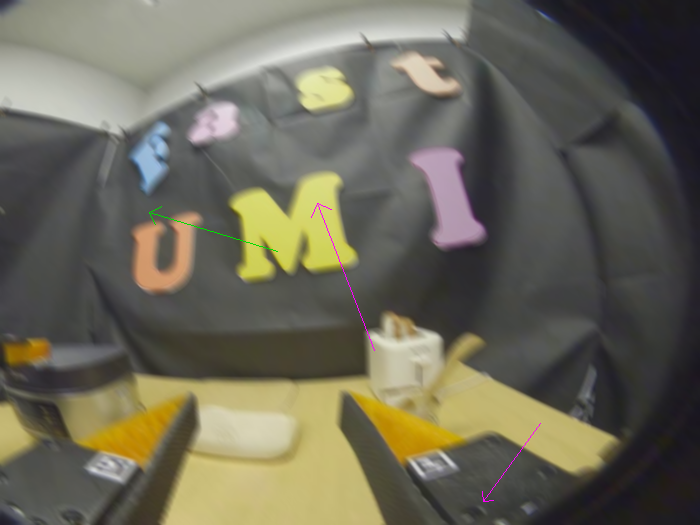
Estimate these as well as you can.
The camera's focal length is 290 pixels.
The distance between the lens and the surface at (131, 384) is 34.6 cm.
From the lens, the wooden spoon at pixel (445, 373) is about 35.4 cm away.
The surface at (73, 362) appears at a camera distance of 25.5 cm.
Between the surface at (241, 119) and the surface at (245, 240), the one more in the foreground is the surface at (245, 240).
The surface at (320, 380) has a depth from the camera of 76.3 cm.
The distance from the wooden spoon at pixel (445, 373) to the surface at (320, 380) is 50.8 cm.
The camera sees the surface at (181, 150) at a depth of 98.8 cm.
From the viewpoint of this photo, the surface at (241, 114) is 98.1 cm away.
